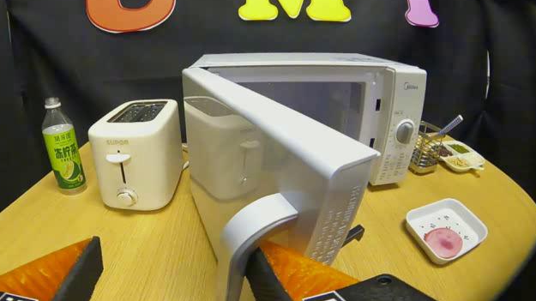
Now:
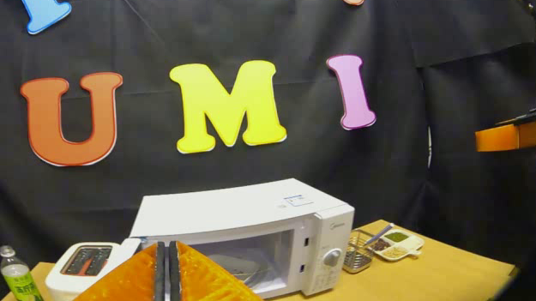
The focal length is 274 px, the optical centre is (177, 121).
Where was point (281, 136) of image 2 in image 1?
[346, 16]
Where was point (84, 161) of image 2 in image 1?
[142, 26]
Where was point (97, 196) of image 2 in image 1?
[152, 64]
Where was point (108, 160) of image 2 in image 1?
[166, 26]
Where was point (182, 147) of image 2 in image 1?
[243, 13]
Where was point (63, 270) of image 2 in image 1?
[112, 120]
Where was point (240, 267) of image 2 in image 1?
hidden
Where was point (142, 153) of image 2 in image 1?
[202, 21]
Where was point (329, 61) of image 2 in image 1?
out of view
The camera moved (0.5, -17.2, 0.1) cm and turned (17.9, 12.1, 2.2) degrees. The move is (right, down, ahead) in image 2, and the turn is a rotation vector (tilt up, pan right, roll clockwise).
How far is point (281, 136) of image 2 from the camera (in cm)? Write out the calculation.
In image 1: (346, 16)
Lens distortion: too large to triangulate
Depth ≈ 79.1 cm
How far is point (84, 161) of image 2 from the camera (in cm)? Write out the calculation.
In image 1: (142, 26)
Lens distortion: too large to triangulate
Depth ≈ 71.4 cm
